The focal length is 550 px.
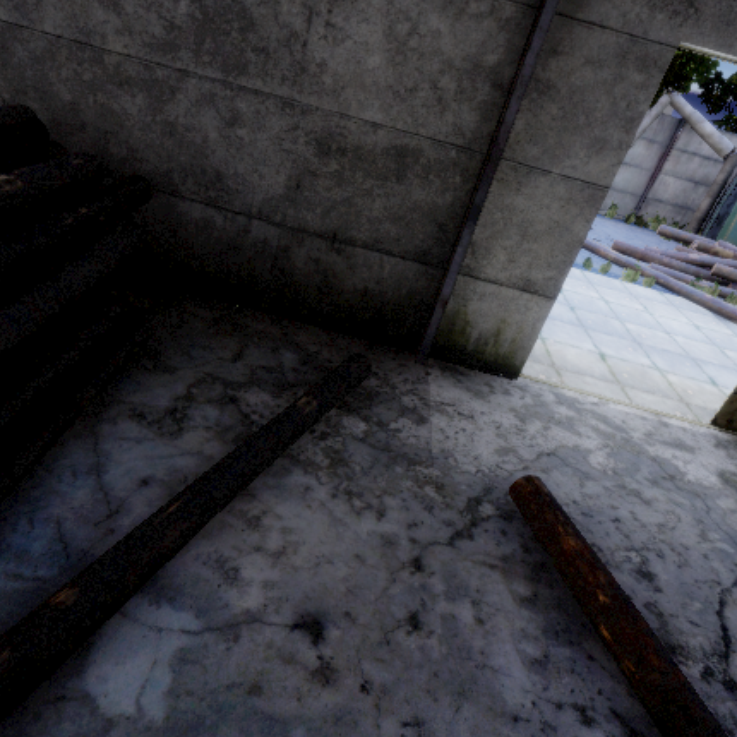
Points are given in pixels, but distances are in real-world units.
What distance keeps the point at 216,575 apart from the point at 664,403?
7.03 metres

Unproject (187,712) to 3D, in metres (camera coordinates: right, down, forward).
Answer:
(-0.97, 1.84, 2.86)

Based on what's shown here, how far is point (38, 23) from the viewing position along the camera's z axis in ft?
18.4

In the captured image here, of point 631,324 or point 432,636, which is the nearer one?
point 432,636

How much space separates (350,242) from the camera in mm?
6538

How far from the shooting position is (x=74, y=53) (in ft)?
18.8

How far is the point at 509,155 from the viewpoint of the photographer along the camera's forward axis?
5.97m

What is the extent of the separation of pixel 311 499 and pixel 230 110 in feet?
14.0

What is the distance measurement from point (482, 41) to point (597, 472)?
452 centimetres

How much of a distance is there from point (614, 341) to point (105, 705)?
9.33m

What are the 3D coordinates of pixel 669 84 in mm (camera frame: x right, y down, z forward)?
(13589, -12871, 25945)

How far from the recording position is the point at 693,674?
4.03 m

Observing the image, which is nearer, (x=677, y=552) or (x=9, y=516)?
(x=9, y=516)

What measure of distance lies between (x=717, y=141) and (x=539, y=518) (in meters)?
20.8

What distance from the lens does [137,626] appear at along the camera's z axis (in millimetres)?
3171

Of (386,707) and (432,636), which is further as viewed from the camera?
(432,636)

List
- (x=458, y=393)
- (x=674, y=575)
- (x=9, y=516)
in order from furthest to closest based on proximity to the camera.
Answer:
(x=458, y=393) → (x=674, y=575) → (x=9, y=516)

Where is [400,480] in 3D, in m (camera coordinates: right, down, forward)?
(0.27, 1.02, 4.96)

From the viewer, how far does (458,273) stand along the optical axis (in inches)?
261

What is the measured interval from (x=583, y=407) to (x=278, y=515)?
458cm

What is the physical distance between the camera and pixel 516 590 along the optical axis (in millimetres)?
4237

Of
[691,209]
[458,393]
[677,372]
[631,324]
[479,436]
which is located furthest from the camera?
[691,209]

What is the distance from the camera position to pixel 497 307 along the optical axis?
6.81m
